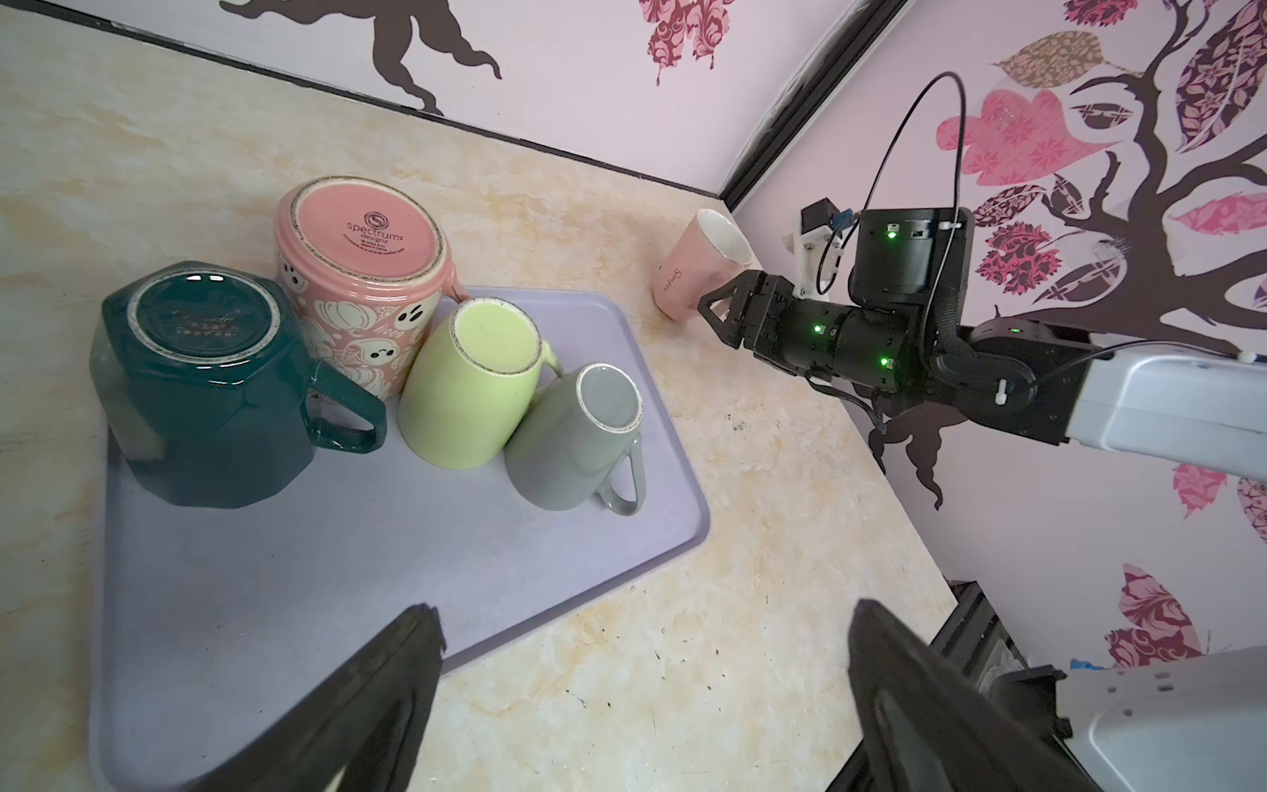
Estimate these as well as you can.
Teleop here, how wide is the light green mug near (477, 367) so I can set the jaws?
2.9 inches
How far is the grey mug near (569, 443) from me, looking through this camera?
11.6 inches
